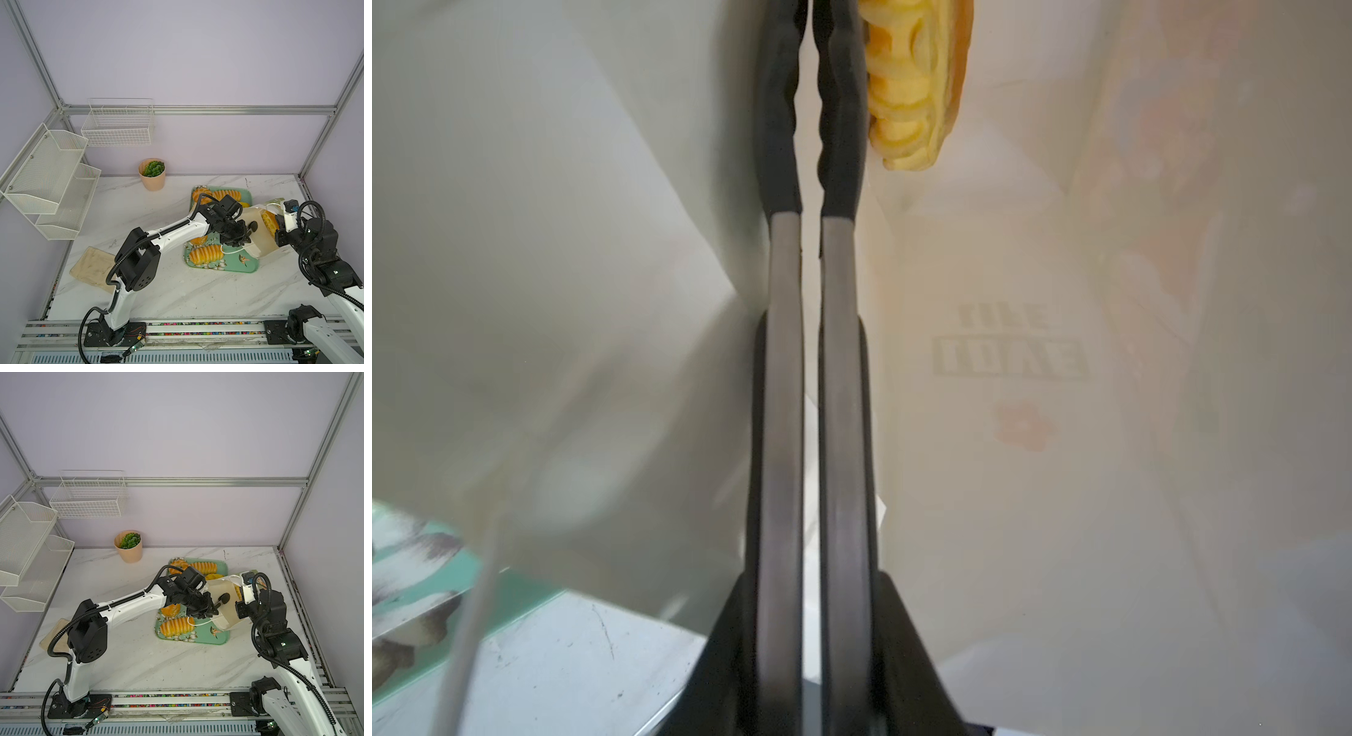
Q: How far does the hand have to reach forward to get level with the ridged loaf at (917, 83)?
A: 0.143 m
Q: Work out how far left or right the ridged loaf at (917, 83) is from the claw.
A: Right: 0.045 m
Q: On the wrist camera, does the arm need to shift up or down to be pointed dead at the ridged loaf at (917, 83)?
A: Up
